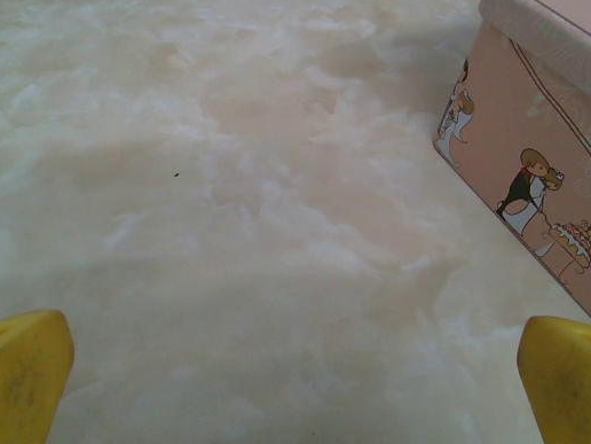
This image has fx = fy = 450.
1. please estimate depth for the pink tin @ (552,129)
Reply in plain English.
The depth is 157 mm.
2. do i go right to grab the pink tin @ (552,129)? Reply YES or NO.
YES
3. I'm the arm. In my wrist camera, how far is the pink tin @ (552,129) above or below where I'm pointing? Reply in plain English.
Looks like 17 mm up.
